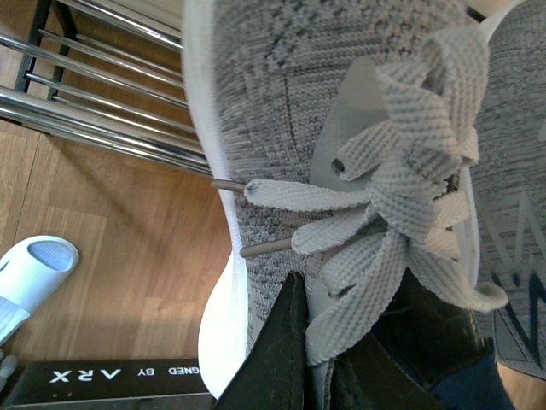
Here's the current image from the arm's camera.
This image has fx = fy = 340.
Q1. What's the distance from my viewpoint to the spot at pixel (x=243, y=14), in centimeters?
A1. 8.7

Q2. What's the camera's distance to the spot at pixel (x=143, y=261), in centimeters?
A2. 71.0

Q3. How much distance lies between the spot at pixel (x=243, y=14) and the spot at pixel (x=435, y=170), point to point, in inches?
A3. 2.4

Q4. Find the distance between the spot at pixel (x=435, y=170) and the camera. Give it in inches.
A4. 2.4

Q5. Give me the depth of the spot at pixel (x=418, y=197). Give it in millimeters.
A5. 63

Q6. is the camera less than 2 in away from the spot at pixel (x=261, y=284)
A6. No

